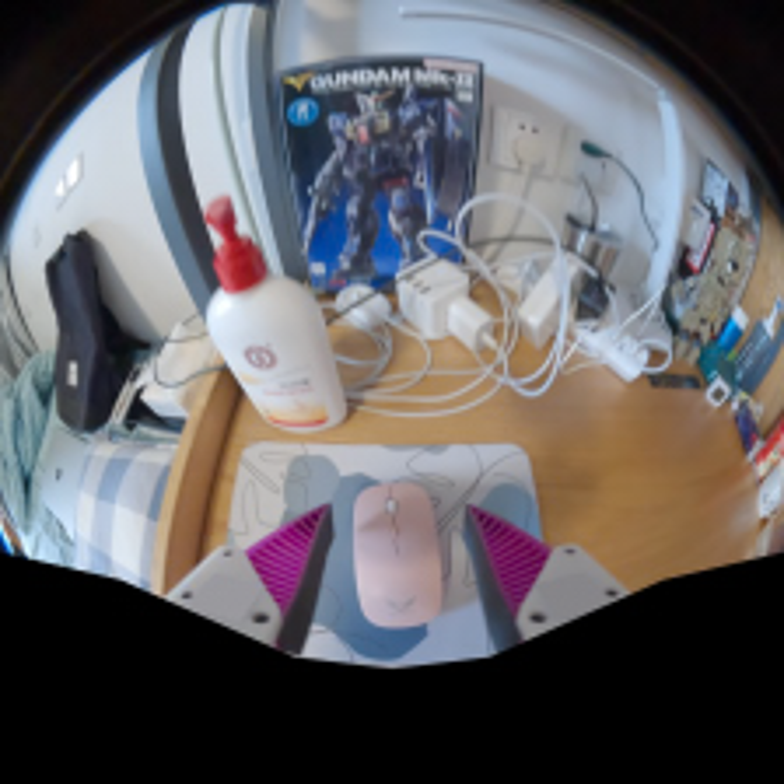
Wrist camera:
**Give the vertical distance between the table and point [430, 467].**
It's 0.000 m up.

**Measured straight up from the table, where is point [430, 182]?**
It's 0.156 m up.

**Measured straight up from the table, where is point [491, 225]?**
Its height is 0.077 m.

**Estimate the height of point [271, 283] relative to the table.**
It's 0.155 m up.

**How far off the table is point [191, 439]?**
It's 0.040 m up.

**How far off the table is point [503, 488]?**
It's 0.000 m up.

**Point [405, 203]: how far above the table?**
It's 0.130 m up.

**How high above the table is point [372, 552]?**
Its height is 0.033 m.

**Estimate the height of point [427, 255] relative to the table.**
It's 0.064 m up.

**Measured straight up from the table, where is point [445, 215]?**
Its height is 0.117 m.

